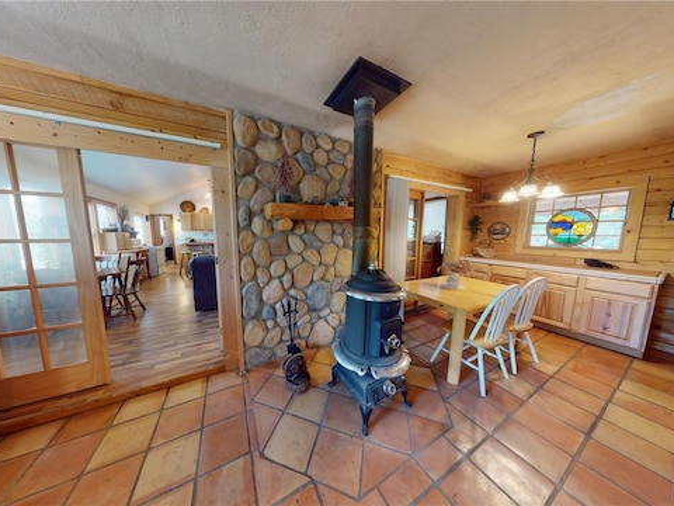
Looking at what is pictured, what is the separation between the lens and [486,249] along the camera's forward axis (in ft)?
12.8

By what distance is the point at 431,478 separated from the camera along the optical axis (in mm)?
1272

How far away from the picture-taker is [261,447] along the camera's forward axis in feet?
4.43

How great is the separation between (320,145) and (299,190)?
486mm

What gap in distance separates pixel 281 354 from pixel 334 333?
1.92 feet

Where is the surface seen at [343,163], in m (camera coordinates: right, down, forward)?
(0.02, -0.88, 2.36)

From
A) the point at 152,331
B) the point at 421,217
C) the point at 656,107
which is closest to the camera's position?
the point at 656,107

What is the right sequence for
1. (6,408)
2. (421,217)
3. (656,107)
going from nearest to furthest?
1. (6,408)
2. (656,107)
3. (421,217)

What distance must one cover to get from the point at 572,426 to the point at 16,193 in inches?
150

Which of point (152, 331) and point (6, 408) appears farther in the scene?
point (152, 331)

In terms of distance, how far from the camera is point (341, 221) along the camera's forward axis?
7.88 feet

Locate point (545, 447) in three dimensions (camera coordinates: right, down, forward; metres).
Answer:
(1.19, 1.14, 1.52)

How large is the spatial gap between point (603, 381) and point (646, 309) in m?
0.94

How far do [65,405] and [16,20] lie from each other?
2.18m

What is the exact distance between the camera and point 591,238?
3235 mm

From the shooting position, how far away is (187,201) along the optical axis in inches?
276

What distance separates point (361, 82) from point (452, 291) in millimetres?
1899

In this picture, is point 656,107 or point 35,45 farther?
point 656,107

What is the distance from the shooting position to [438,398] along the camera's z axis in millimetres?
1847

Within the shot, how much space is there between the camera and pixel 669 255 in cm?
276

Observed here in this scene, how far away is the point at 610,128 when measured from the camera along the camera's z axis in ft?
7.69

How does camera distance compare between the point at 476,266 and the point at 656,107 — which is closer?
the point at 656,107

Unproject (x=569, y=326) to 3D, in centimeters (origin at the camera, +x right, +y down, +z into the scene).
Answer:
(254, 82, 293)
